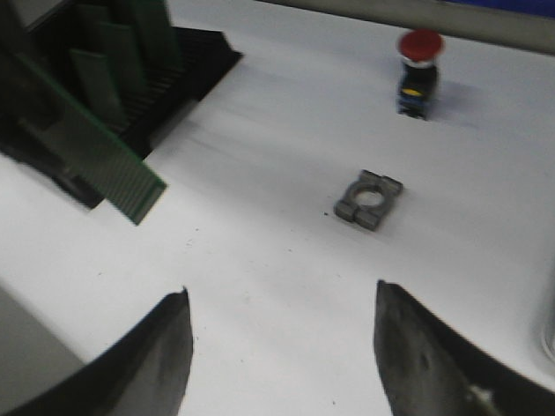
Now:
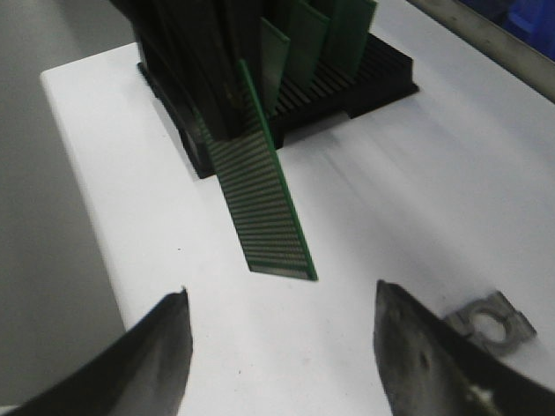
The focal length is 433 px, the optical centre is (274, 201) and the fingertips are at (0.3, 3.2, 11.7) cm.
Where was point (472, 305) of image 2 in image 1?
[350, 189]
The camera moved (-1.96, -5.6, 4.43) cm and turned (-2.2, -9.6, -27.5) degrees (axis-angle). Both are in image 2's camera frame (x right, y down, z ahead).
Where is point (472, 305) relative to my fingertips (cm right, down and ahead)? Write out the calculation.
In image 1: (350, 189)
Lens distortion: small
Without the rotation = (350, 189) rotated by (2.2, 9.6, 27.5) degrees = (426, 228)
Parallax in y = 228 - 305 = -77 px
Pixels from centre = 228 - 201 = 27 px
Depth = (focal length · move down - pixels from centre · move ahead) / parallax = (433 · (-5.6) - 27 · 4.43) / (-77) = (-2424.8 - 119.61) / (-77) = -2544.41 / (-77) = 33.0 cm
Right of the camera ≈ 15.0 cm
Down from the camera ≈ 7.8 cm
Offset = (right, down, depth) - fingertips = (15.0, 7.8, 33.0) - (0.3, 3.2, 11.7) = (14.7, 4.6, 21.3) cm
Would the fingertips close on that exact spot? no
